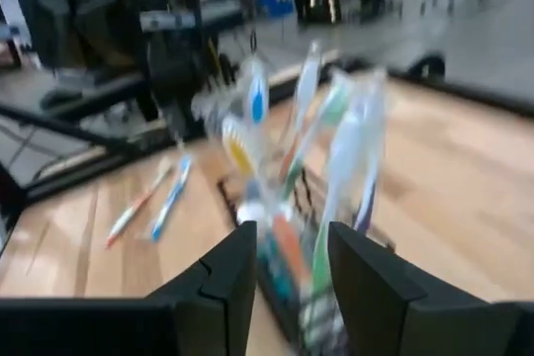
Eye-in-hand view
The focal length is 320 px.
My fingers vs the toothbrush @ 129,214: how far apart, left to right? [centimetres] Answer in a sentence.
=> To line the gripper up with the toothbrush @ 129,214, it needs to move 20.2 cm to the left.
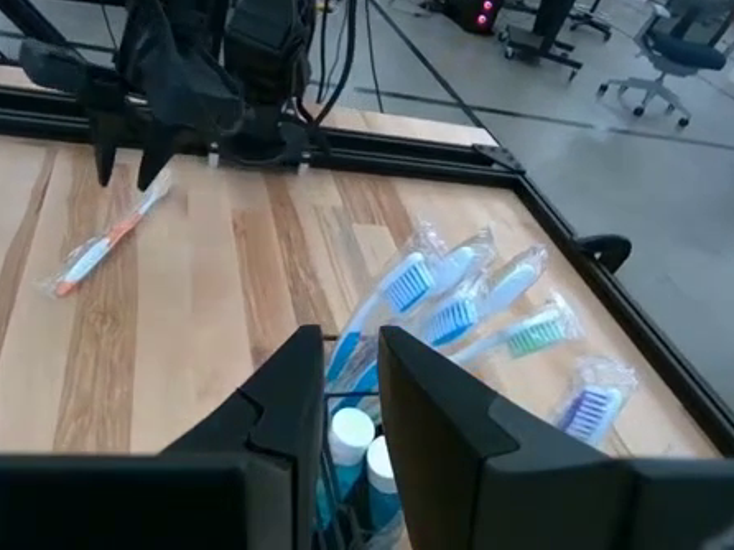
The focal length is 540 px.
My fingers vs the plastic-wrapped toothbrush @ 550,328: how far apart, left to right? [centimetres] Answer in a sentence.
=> To line the gripper up with the plastic-wrapped toothbrush @ 550,328, it needs to move 11.6 cm to the right.
